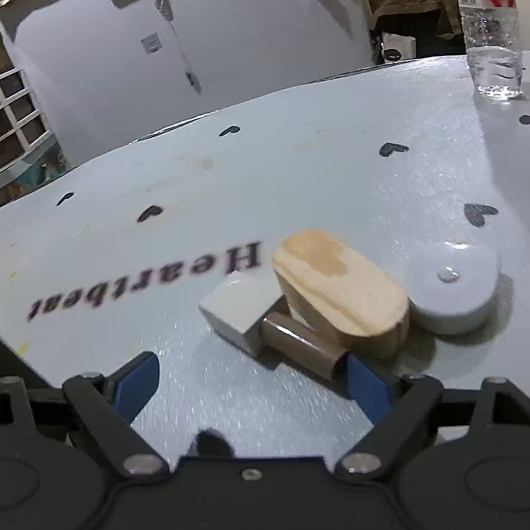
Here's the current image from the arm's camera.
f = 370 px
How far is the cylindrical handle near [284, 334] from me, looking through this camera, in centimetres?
17.0 cm
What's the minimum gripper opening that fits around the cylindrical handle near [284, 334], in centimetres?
1.6 cm
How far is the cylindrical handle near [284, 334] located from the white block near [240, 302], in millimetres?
34 mm
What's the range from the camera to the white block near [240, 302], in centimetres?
19.4 cm
